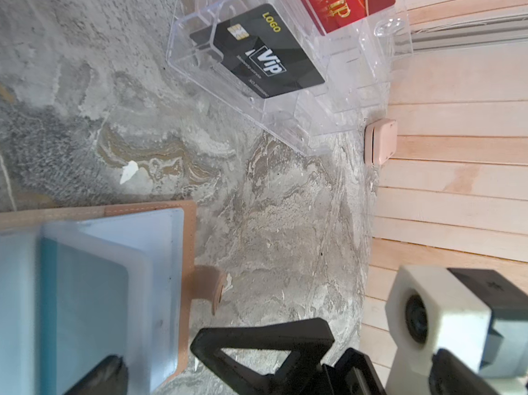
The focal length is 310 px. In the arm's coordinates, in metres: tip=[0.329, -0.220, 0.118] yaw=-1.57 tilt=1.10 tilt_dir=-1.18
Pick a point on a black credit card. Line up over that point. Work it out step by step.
Black credit card: at (264, 56)
Going straight down, the gripper lands at: (88, 293)
Gap right in the picture ≈ 0.095 m
Gap up in the picture ≈ 0.116 m
Picture right, in the arm's axes = (cos(yaw), sin(yaw)) = (cos(-1.57), sin(-1.57)) = (0.001, -1.000)
Picture up, in the arm's axes = (-sin(yaw), cos(yaw)) = (1.000, 0.001)
Move = gap right · picture right + gap up · picture up = 0.095 · (0.001, -1.000) + 0.116 · (1.000, 0.001) = (0.116, -0.095) m
Goal = tip + move = (0.329, -0.220) + (0.116, -0.095) = (0.445, -0.315) m
Distance to move = √(0.116² + (-0.095)²) = 0.150 m
Lined up already (within 0.02 m)? 0.150 ≥ 0.02, so no
